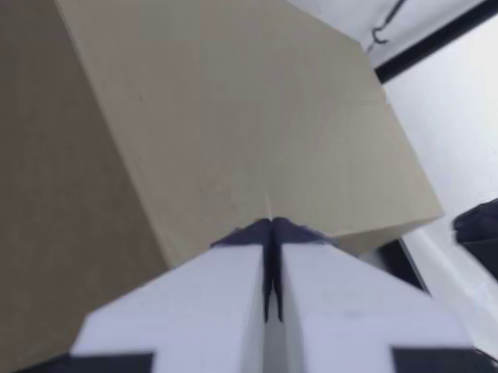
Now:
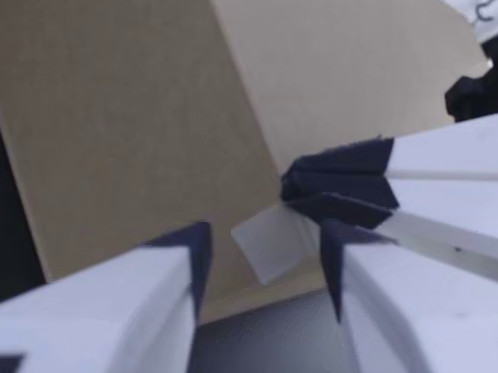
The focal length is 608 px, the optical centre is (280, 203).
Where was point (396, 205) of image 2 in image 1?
moved
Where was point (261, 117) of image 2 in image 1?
[122, 151]
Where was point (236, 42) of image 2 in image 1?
[99, 85]
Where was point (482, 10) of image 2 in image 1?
[377, 34]
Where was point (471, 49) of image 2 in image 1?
[363, 73]
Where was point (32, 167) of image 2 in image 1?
out of view
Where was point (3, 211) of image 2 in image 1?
out of view
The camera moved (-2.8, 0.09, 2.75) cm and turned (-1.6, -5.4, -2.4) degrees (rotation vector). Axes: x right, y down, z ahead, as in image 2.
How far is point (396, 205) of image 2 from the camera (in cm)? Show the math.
Match in image 1: it moved, so can't triangulate
Depth ≈ 15.7 cm
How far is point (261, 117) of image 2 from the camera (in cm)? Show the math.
Match in image 1: (122, 151)
Lens distortion: small
Corrected for the turn = (122, 151) rotated by (1.6, 5.4, 2.4) degrees = (184, 130)
Parallax in x = 184 − 261 = -77 px
Pixels from centre = 184 − 280 = -96 px
Depth = (focal length × move right − pixels from centre × move ahead) / parallax = (608 × (-2.8) − (-96) × 2.75) / (-77) = (-1702.4 − (-264)) / (-77) = -1438.4 / (-77) = 18.7 cm
